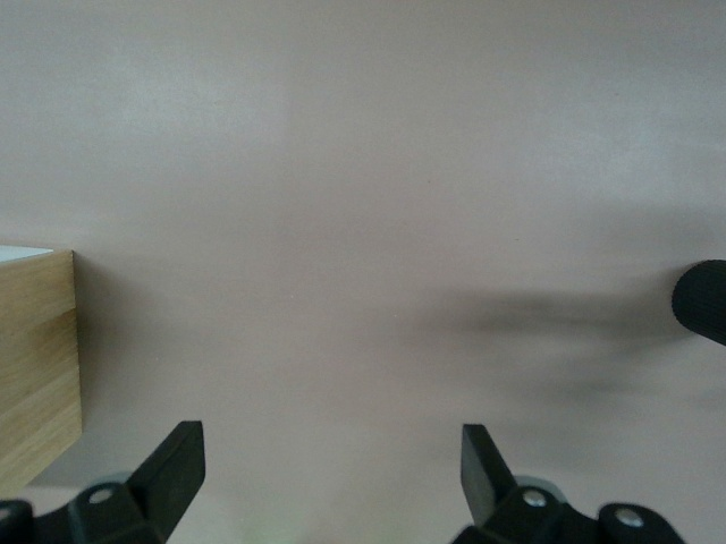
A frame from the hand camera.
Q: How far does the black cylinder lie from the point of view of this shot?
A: About 19.4 inches from the camera.
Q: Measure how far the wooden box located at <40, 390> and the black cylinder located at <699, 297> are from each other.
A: Just about 29.8 inches.
